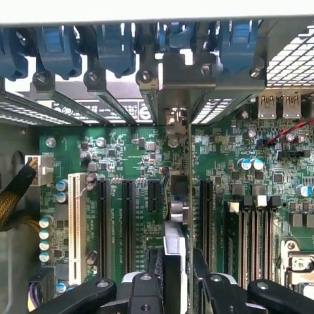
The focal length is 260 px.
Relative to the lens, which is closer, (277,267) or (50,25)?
(50,25)

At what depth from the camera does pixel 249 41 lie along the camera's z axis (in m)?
0.08

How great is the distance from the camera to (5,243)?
0.18m

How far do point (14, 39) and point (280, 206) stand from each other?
204 millimetres

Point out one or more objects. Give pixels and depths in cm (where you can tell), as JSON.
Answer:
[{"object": "big green motherboard", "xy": [122, 148], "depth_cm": 21.0}, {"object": "gpu", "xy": [177, 238]}]

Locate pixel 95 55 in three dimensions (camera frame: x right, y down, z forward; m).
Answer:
(-0.023, -0.038, 0.096)

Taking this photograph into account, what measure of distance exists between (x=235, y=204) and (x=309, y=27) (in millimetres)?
124

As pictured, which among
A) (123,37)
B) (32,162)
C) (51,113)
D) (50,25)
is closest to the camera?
(50,25)

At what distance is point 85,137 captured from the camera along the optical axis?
0.691ft

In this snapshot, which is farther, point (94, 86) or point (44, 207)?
point (44, 207)

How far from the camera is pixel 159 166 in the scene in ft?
0.68

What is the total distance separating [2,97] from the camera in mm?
106

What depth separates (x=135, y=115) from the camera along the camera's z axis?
204mm

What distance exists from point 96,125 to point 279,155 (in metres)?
0.15

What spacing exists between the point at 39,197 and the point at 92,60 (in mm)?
153

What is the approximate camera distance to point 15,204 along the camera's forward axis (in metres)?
0.15

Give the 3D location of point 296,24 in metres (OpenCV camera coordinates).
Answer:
(0.048, -0.046, 0.089)

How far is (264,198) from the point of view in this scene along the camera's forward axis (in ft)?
0.61
